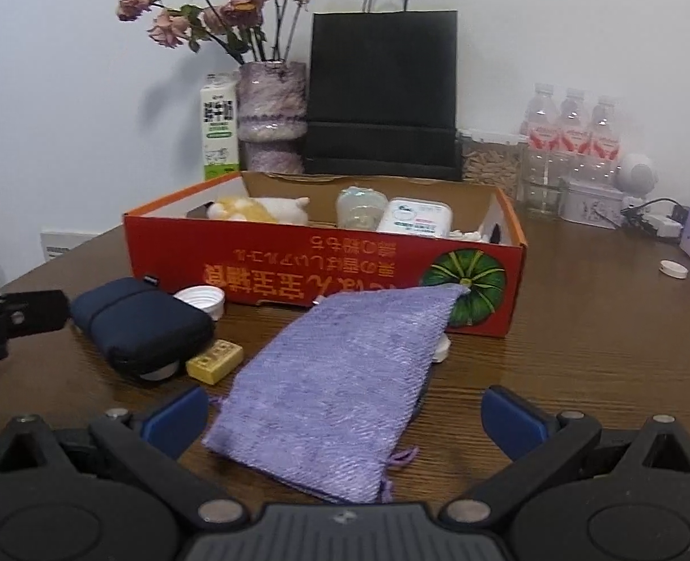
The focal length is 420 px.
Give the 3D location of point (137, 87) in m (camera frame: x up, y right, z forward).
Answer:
(0.486, -0.520, 0.887)

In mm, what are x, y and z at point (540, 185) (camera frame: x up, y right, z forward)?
(158, 322, 632)

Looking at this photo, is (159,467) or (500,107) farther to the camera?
(500,107)

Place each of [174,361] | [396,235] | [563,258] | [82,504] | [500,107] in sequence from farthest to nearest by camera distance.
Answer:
[500,107] > [563,258] > [396,235] > [174,361] > [82,504]

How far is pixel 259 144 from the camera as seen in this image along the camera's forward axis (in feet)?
2.438

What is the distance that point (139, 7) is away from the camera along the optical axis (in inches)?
23.86

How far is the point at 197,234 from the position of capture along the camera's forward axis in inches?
12.75

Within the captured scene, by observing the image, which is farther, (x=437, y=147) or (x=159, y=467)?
(x=437, y=147)

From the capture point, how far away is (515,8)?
2.043 feet

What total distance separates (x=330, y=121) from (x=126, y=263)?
429 mm

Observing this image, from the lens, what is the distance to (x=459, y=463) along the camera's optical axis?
19.1 cm

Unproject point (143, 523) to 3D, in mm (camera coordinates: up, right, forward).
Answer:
(-36, -30, 50)

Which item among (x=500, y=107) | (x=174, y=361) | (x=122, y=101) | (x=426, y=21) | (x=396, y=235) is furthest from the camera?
(x=122, y=101)

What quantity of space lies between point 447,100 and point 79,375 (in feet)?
2.064

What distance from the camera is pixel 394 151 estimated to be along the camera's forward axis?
0.687 metres

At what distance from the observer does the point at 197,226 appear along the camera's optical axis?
0.320m

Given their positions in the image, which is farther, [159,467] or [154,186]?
[154,186]

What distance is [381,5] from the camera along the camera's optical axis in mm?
688

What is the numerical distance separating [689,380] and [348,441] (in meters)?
0.268

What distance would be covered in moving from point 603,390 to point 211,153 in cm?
77.5

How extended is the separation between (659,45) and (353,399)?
88.0 centimetres

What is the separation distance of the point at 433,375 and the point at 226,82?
2.370 feet

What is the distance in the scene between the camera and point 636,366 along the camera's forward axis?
0.256 meters
